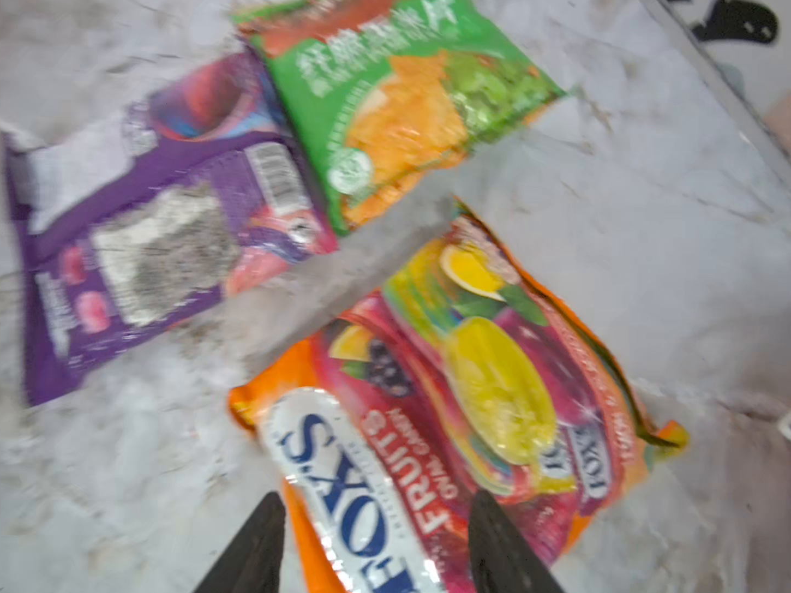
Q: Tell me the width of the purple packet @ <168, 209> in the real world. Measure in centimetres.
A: About 14.5 centimetres
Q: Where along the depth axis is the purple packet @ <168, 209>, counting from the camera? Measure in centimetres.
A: About 17.0 centimetres
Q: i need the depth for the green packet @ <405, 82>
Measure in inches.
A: About 7.0 inches
